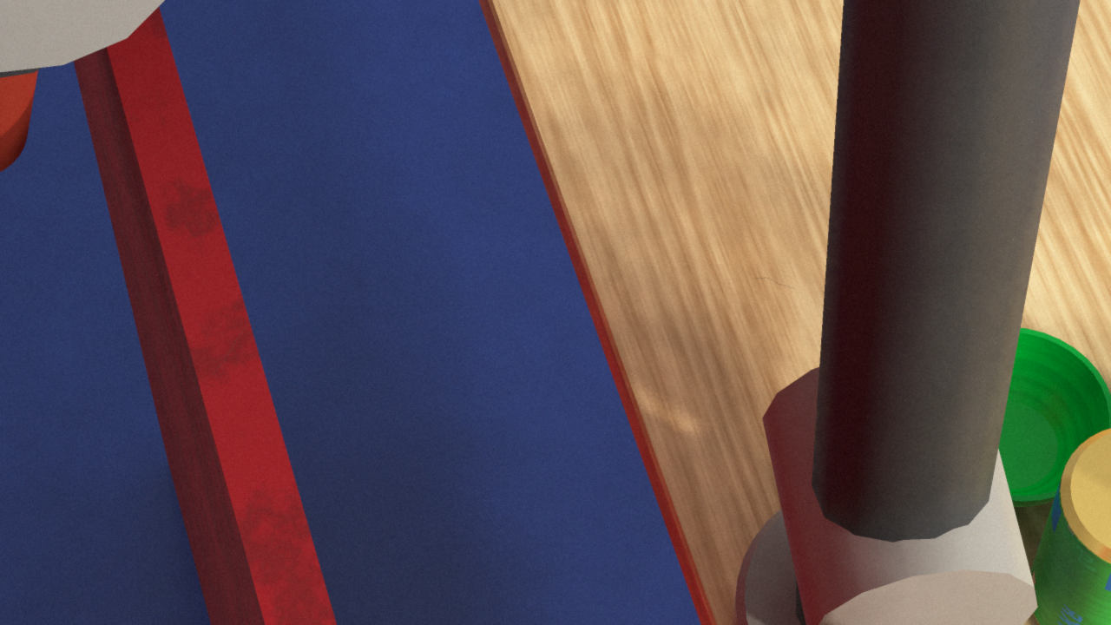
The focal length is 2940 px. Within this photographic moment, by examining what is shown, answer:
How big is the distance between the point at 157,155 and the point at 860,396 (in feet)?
1.080

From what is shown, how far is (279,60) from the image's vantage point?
2.460 m

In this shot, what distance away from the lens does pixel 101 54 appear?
1.046 metres

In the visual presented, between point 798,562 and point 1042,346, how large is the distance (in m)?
0.239

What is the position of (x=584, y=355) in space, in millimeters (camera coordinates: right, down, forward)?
(23, 34, 2316)

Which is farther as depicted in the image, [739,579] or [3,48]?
[739,579]

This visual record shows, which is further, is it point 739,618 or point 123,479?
point 123,479

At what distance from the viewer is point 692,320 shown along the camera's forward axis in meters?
1.491

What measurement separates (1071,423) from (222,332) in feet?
2.143

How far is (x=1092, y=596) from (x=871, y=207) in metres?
0.379

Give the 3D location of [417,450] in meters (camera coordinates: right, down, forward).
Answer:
(-0.106, 0.106, 2.273)

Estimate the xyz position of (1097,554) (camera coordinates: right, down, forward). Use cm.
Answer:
(24.1, 10.8, 130.7)

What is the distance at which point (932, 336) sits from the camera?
3.550ft

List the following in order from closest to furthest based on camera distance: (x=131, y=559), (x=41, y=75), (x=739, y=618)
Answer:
(x=739, y=618) → (x=131, y=559) → (x=41, y=75)

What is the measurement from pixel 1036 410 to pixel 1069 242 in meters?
0.104

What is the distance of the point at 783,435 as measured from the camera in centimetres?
129.0

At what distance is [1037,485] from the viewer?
143.7 cm

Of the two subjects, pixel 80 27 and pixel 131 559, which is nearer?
pixel 80 27

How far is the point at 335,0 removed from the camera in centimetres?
249.2

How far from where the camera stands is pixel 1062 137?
5.080 feet

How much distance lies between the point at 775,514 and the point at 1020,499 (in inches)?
4.59

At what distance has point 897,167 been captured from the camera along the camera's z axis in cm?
99.3

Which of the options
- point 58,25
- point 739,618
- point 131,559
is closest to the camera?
point 58,25
